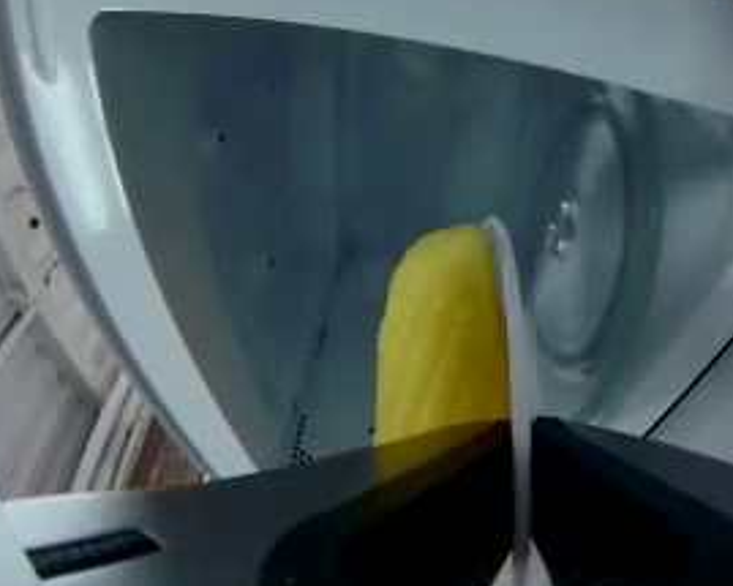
- viewer distance to the surface at 260,129 (cm): 24.6
- lens-to-surface at 701,442 distance (cm): 14.4
- the surface at 262,282 camera range (cm): 27.6
- the surface at 568,197 distance from viewpoint (cm): 24.7
